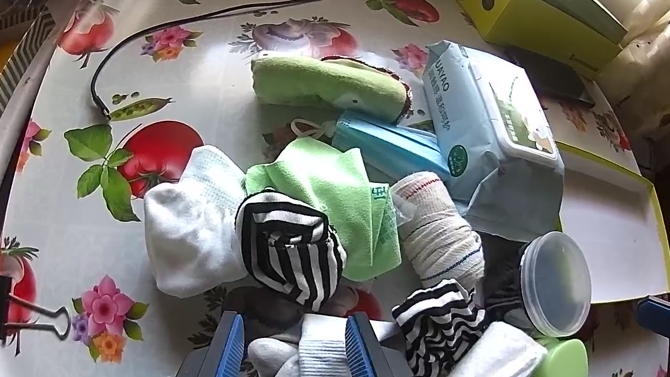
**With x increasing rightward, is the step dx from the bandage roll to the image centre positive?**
no

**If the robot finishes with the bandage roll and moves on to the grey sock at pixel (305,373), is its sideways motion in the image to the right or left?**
left

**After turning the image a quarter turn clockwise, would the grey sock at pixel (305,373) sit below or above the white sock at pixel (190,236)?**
below

